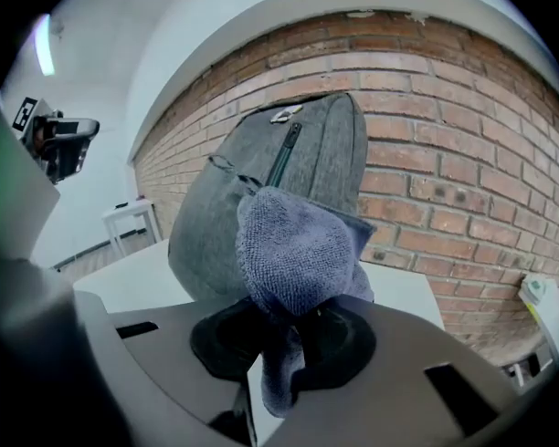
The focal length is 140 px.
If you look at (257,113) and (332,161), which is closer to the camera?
(332,161)

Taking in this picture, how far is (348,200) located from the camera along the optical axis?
133 millimetres

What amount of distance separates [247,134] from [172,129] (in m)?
0.85

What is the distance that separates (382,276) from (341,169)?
0.28 m

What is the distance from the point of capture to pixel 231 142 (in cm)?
21.9

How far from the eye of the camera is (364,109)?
214 millimetres

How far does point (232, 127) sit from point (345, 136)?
1.382 ft

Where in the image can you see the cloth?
(297,253)

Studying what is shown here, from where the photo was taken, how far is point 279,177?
127mm

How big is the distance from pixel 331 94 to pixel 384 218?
27.7 centimetres

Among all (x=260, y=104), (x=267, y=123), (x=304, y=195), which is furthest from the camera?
(x=260, y=104)

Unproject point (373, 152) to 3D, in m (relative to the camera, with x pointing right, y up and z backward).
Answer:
(0.199, 0.151, -0.240)

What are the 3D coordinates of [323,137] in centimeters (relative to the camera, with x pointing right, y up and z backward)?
(5.0, 9.8, -13.6)

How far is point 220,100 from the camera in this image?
39.0cm

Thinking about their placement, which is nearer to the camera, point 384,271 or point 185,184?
point 384,271

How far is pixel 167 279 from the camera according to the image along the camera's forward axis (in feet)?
0.87

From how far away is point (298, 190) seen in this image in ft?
0.40

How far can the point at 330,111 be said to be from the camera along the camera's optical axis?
0.507ft
